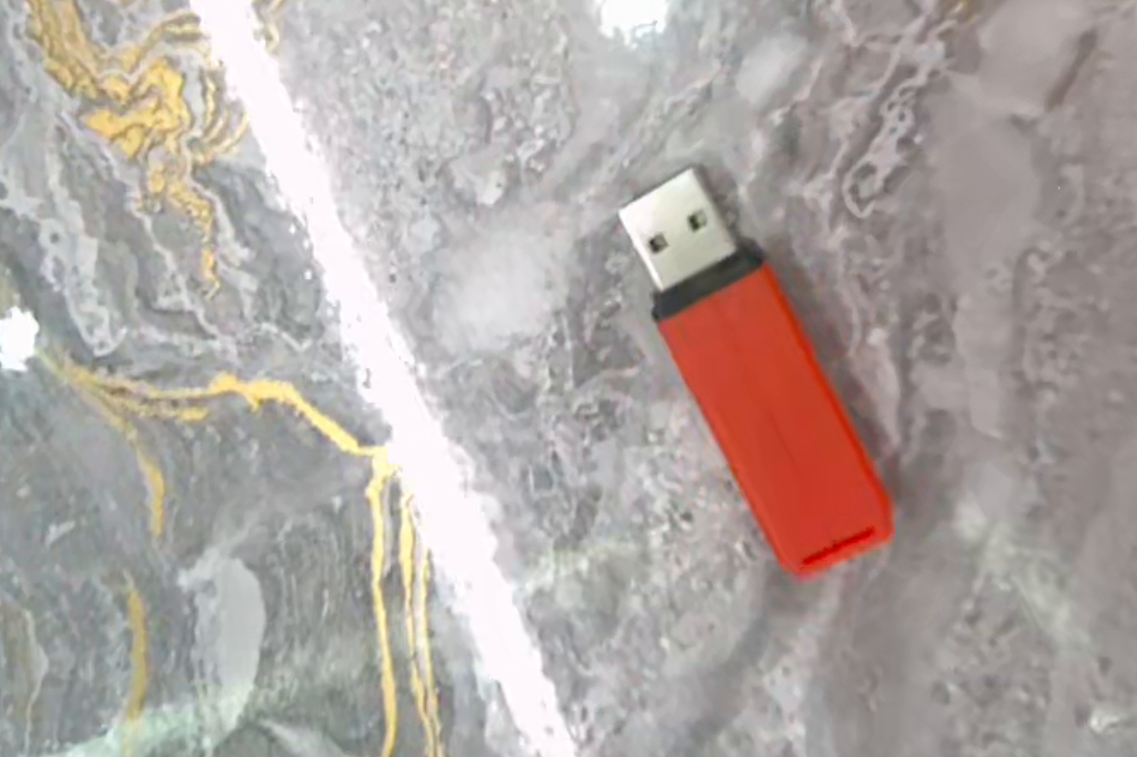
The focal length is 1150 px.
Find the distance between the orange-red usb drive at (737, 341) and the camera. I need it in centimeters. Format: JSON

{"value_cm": 15}

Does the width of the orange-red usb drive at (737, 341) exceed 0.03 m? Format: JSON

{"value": false}

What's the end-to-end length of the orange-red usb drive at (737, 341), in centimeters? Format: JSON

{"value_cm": 5}

